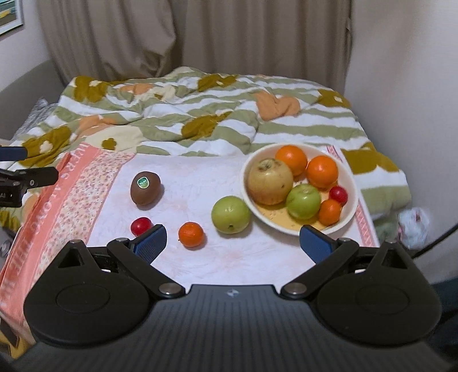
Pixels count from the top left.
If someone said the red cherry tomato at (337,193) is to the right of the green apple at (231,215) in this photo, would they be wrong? no
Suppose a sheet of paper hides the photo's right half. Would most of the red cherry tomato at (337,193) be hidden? yes
